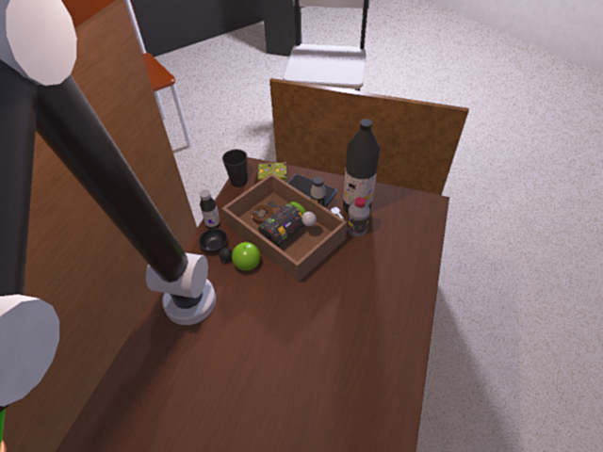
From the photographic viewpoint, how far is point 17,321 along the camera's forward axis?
1.284ft

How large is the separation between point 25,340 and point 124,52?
41.92 inches

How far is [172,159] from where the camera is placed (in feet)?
5.273

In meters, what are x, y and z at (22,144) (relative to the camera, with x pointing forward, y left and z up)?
(0.432, 0.287, 0.084)

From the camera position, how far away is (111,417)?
913mm

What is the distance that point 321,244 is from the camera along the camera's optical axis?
1117mm

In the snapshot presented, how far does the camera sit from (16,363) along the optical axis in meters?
0.397

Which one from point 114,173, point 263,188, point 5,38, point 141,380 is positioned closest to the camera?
point 5,38

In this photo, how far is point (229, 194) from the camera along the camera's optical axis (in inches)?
53.28

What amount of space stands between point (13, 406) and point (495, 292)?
183.2cm

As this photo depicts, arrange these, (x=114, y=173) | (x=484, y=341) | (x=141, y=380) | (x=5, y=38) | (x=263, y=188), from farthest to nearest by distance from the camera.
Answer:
(x=484, y=341), (x=263, y=188), (x=141, y=380), (x=114, y=173), (x=5, y=38)

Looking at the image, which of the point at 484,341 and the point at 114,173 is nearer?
the point at 114,173

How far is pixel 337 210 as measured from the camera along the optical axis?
4.240 feet

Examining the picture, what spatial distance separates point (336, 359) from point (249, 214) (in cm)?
52.3

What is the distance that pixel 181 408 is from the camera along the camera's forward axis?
92.2cm

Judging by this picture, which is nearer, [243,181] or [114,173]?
[114,173]

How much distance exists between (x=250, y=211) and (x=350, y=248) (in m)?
0.331

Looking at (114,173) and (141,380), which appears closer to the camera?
(114,173)

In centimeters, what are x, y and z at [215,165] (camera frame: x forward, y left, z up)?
(252.0, 51.6, 36.4)

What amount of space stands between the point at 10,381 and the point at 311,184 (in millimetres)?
1055

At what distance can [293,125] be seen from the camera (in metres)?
1.717

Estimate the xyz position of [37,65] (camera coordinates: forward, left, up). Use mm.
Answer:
(444, 279, 169)

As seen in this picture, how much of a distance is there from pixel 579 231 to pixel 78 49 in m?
2.289
